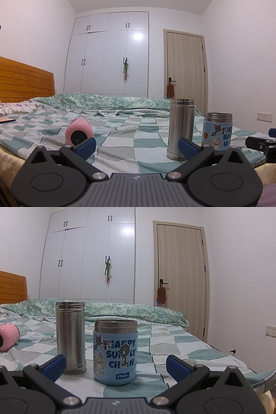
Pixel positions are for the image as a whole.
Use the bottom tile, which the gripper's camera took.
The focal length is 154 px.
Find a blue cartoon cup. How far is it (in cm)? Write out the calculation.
Location: (115, 352)
Opposite edges: (92, 352), (137, 352)
Span in the image = 137 - 92 = 45 px
True span ≈ 7.6 cm
Distance = focal length · true span / span in the image = 154 · 7.6 / 45 = 26.0 cm
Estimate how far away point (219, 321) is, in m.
1.84
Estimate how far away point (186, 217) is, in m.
2.06
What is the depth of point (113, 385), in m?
0.25
